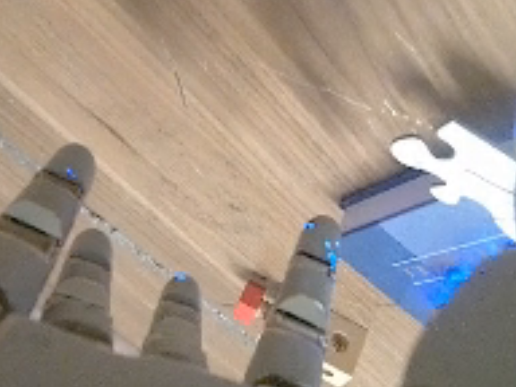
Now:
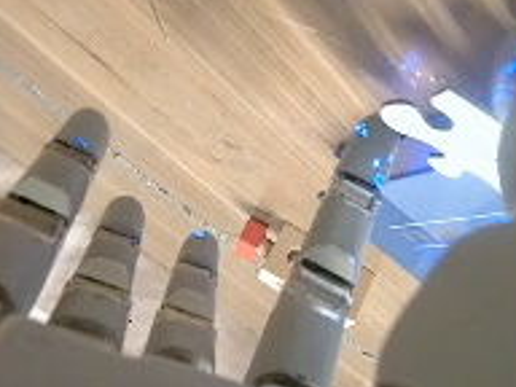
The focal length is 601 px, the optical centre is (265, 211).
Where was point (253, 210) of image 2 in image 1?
[251, 275]
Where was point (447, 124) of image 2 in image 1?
[449, 152]
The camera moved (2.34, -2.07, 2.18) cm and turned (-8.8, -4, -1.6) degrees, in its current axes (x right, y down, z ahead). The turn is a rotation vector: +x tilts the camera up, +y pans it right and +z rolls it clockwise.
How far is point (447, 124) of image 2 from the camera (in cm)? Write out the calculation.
In image 1: (449, 152)
Lens distortion: small, but non-square pixels can throw off triangulation
Estimated depth ≈ 17.0 cm
